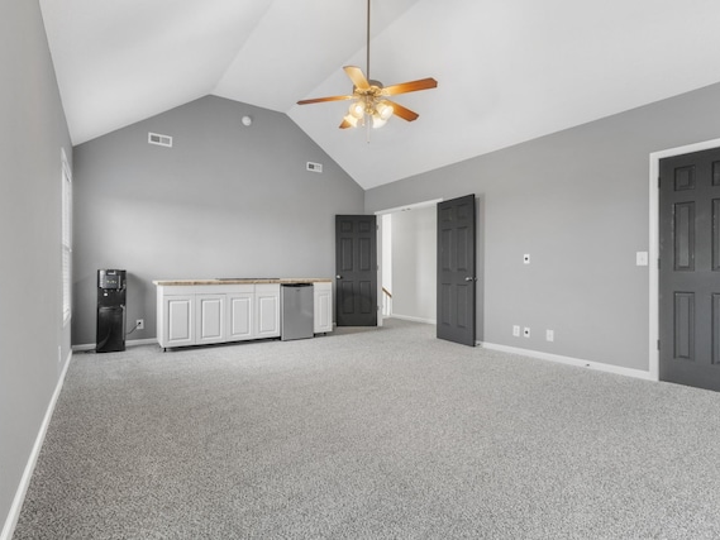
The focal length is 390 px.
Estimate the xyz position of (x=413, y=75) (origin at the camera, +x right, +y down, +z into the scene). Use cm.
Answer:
(64, -237, 479)

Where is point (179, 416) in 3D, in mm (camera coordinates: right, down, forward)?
(-1302, 1054, 2787)

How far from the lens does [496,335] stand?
533 cm

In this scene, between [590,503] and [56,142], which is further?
[56,142]

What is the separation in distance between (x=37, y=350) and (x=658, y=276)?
5126 mm

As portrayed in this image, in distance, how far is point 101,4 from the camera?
8.29 feet

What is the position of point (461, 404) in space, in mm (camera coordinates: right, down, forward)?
(787, 1047, 3083)

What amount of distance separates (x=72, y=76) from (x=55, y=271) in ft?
5.42

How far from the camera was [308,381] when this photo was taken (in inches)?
147

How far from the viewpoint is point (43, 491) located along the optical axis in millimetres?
1817

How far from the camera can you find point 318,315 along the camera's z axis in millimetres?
6251

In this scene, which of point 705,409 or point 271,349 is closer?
point 705,409

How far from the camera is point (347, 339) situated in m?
6.04

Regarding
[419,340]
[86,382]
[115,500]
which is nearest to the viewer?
[115,500]

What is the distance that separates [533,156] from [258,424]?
14.3ft

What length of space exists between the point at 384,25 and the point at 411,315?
576 cm

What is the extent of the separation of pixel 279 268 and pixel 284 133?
7.71ft

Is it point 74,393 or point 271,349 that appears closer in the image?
point 74,393

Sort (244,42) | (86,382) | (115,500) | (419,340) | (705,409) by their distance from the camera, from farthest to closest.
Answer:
(419,340) → (244,42) → (86,382) → (705,409) → (115,500)

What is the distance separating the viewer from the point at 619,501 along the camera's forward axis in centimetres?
180

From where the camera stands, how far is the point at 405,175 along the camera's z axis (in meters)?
6.77

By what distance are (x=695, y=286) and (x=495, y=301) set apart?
2.10 metres

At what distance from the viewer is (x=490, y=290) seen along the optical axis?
5.41 metres
